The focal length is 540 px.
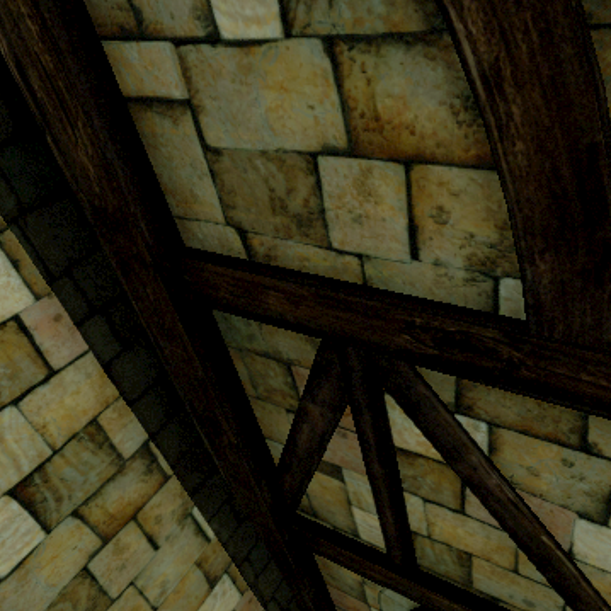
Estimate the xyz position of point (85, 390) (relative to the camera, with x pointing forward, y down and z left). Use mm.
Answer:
(3166, 443, 1125)

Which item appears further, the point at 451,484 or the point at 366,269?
the point at 451,484

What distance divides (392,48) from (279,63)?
1.44ft

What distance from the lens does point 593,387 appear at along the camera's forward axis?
178 centimetres

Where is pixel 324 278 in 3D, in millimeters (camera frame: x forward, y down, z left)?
(2372, -122, -99)

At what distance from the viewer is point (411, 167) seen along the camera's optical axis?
70.0 inches

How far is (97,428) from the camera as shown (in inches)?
128

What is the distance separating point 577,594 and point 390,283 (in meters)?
2.04

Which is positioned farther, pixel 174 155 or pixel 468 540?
pixel 468 540

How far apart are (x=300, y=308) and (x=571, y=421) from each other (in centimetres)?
125

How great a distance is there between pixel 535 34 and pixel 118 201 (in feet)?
6.31

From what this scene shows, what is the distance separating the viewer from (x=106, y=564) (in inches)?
136

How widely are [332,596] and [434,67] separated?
488cm

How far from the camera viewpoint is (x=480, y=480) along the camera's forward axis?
2600 mm

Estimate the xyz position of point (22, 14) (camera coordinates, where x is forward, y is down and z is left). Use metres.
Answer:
(2.16, -1.07, 1.00)

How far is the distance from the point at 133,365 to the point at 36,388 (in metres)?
0.51

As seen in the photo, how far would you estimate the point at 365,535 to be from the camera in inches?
151

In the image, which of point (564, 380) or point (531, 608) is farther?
point (531, 608)

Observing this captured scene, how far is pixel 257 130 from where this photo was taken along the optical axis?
2.09m

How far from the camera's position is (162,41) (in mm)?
2098

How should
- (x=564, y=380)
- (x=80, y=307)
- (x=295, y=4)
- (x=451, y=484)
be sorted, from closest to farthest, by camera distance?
(x=295, y=4) → (x=564, y=380) → (x=451, y=484) → (x=80, y=307)

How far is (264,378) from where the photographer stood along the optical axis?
325 centimetres

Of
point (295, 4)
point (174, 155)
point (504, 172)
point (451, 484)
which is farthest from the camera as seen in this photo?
point (451, 484)
